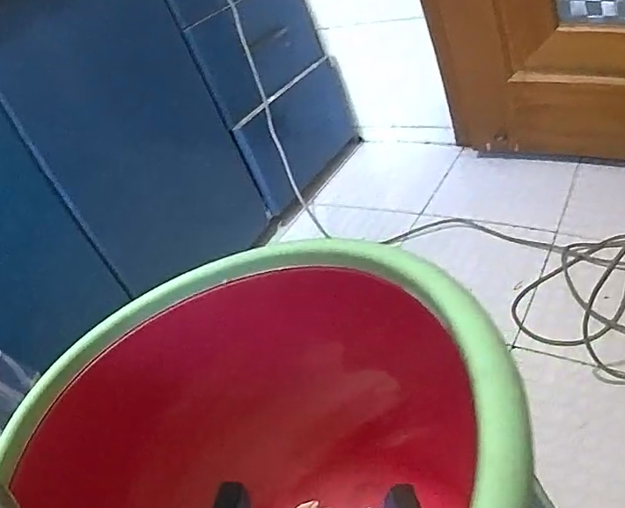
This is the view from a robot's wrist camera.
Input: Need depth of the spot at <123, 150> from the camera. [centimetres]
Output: 91.5
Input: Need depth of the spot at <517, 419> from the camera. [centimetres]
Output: 14.3
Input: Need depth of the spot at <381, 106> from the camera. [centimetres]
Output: 138.0
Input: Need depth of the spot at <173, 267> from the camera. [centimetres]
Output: 103.8
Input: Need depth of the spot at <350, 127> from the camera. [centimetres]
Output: 143.4
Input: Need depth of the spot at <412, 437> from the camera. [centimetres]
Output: 32.8
